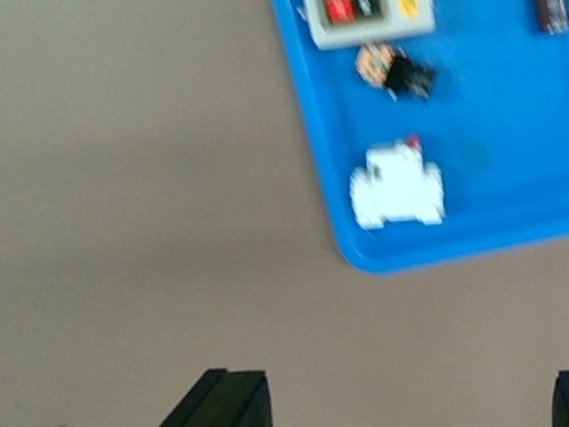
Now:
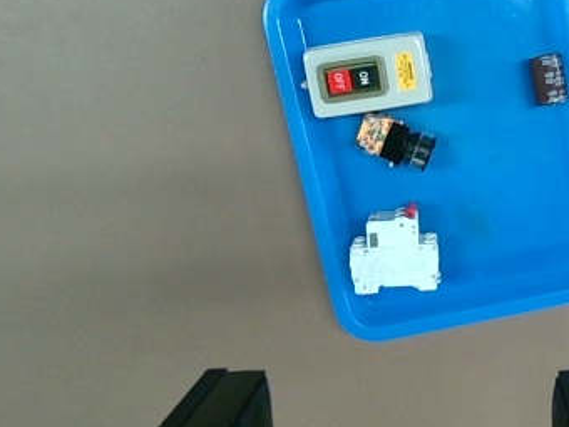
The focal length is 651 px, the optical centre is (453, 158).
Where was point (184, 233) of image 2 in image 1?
[184, 169]
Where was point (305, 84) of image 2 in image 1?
[304, 12]
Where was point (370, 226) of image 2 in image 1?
[372, 157]
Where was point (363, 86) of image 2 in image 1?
[364, 13]
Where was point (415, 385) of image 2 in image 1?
[419, 318]
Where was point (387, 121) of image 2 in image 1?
[389, 51]
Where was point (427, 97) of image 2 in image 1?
[429, 26]
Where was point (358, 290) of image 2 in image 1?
[362, 223]
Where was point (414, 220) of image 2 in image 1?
[416, 151]
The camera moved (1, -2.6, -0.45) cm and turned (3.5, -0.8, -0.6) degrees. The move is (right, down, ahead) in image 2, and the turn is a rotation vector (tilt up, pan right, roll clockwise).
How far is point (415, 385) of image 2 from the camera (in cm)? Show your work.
Match in image 1: (419, 318)
Lens distortion: small
Corrected for the turn = (419, 318) rotated by (-3.5, 0.8, 0.6) degrees = (426, 360)
Disparity in y = 360 - 385 = -25 px
Pixels from centre = 360 - 158 = 202 px
Depth = (focal length * move down - pixels from centre * move ahead) / disparity = (651 * (-2.6) - 202 * (-0.45)) / (-25) = (-1692.6 - (-90.9)) / (-25) = -1601.7 / (-25) = 64.1 cm
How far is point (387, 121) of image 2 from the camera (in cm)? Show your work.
Match in image 1: (389, 51)
Lens distortion: small
Corrected for the turn = (389, 51) rotated by (-3.5, 0.8, 0.6) degrees = (400, 91)
Disparity in y = 91 - 121 = -30 px
Pixels from centre = 91 - 158 = -67 px
Depth = (focal length * move down - pixels from centre * move ahead) / disparity = (651 * (-2.6) - (-67) * (-0.45)) / (-30) = (-1692.6 - 30.15) / (-30) = -1722.75 / (-30) = 57.4 cm
